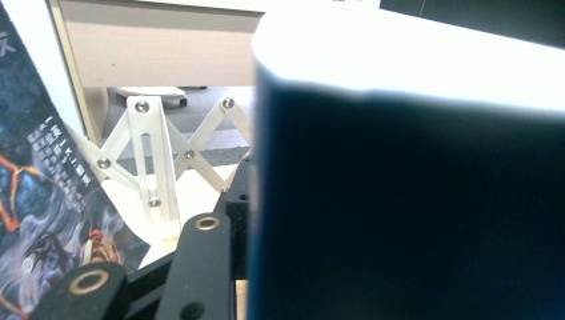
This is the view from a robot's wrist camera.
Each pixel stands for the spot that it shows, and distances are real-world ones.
[INFO] direct distance point 199,58–point 141,12: 28.3 cm
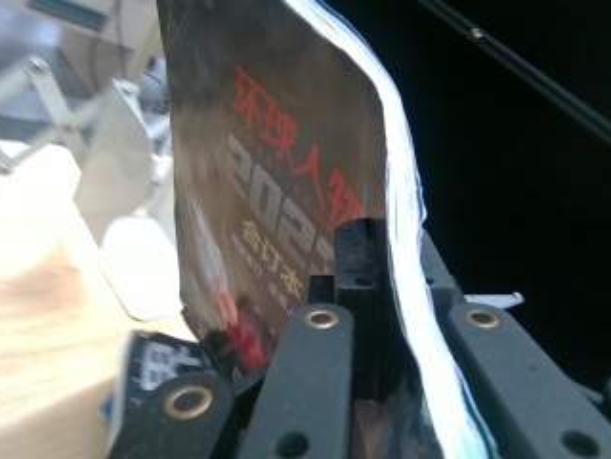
[INFO] direct distance point 88,312–point 560,301: 115.8 cm
